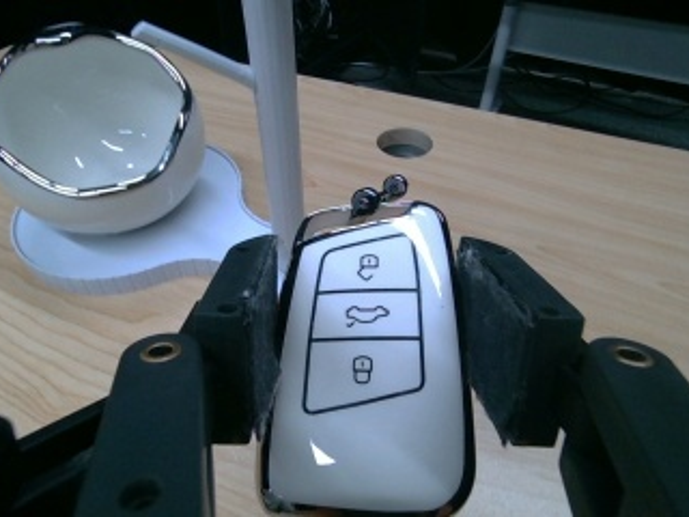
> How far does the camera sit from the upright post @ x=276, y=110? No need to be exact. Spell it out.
Two hundred ten millimetres
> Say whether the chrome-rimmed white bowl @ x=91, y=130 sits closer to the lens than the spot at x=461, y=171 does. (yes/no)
Yes
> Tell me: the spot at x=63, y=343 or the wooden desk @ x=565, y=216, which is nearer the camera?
The spot at x=63, y=343
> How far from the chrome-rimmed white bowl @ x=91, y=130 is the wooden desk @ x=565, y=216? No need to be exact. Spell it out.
Three hundred fifty-two millimetres
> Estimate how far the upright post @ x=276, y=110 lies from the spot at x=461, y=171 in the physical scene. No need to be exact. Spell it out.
Two hundred twenty millimetres
